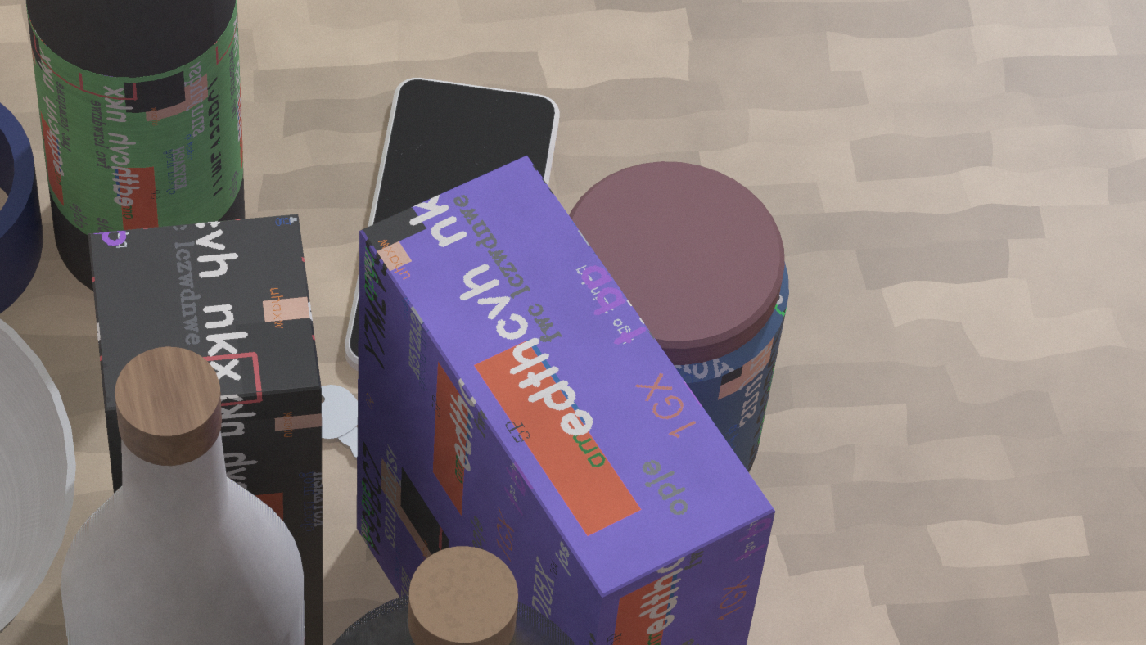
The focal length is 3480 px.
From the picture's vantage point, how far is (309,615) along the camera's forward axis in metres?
1.262

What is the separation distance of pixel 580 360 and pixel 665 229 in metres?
0.133

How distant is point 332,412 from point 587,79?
0.193 metres

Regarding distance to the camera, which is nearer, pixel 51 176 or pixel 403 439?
pixel 403 439

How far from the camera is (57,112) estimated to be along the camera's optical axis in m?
1.280

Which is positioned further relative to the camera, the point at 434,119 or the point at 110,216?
the point at 434,119

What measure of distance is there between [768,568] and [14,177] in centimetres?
32.6

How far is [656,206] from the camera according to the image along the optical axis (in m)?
1.254

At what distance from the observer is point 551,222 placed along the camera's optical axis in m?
1.156

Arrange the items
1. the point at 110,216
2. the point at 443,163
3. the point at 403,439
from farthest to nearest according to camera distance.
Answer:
the point at 443,163
the point at 110,216
the point at 403,439

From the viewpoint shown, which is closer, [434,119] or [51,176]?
[51,176]

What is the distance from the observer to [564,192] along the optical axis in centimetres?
141.0

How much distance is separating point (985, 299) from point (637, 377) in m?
0.306

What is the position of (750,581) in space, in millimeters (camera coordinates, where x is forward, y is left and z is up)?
(1137, -58, -85)

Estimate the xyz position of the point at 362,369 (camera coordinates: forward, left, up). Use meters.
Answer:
(1.219, 0.074, -0.016)

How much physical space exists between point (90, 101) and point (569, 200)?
0.755 feet

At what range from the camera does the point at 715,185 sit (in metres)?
1.261

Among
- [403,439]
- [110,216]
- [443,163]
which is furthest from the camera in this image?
[443,163]

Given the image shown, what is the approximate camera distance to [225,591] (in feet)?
3.477

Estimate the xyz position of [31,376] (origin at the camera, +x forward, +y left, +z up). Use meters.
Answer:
(1.289, 0.200, -0.020)

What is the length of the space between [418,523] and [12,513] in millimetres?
163

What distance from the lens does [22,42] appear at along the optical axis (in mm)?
1435

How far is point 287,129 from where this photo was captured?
141.9 cm
